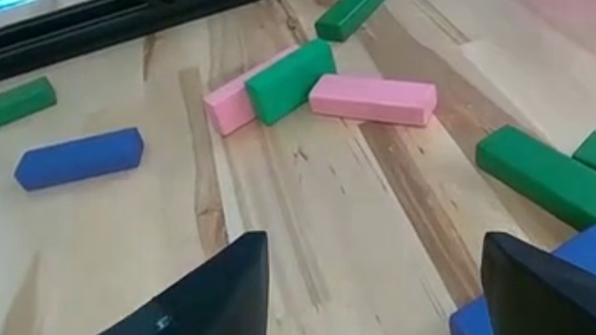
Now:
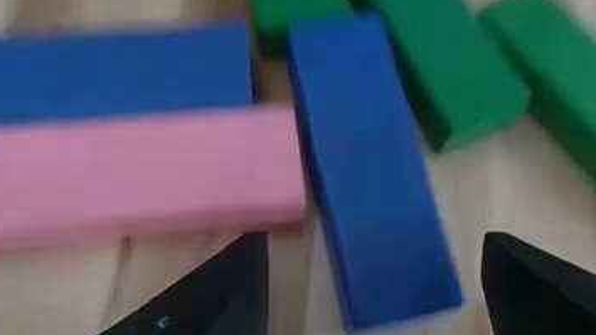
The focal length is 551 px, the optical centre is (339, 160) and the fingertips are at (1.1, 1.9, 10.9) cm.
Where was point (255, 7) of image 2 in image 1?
[592, 216]
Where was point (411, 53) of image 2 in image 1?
out of view
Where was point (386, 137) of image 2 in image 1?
out of view
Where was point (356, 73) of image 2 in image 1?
out of view
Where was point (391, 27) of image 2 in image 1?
out of view
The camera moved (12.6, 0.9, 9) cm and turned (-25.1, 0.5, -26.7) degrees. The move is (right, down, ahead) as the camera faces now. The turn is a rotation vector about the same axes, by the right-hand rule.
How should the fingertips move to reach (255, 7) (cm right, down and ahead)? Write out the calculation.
Match in image 1: (592, 216)
Lens distortion: small
Without the rotation = (592, 216) rotated by (25.1, -0.5, 26.7) degrees = (591, 88)
Disparity in x = 591 - 255 = 336 px
Pixels from centre = 591 - 339 = 252 px
Depth = (focal length * move right - pixels from centre * move ahead) / disparity = (551 * 12.6 - 252 * 9) / 336 = (6942.6 - 2268) / 336 = 4674.6 / 336 = 13.9 cm
Right of the camera = (x - centre x) * depth / focal length = (255 - 339) * 13.9 / 551 = -2.1 cm
Down from the camera = (y - centre y) * depth / focal length = (7 - 160) * 13.9 / 551 = -3.9 cm
From the fingertips = (right, down, depth) - fingertips = (-2.1, -3.9, 13.9) - (1.1, 1.9, 10.9) = (-3.2, -5.8, 3.0) cm
Between the fingers? no
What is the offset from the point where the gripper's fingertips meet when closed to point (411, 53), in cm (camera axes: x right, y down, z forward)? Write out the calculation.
Match in image 1: out of view, so can't triangulate
Estimated depth: about 13.7 cm
Right of the camera = (x - centre x) * depth / focal length = (411 - 339) * 13.7 / 551 = 1.8 cm
Down from the camera = (y - centre y) * depth / focal length = (53 - 160) * 13.7 / 551 = -2.7 cm
From the fingertips = (right, down, depth) - fingertips = (1.8, -2.7, 13.7) - (1.1, 1.9, 10.9) = (0.7, -4.6, 2.8) cm
Between the fingers? no
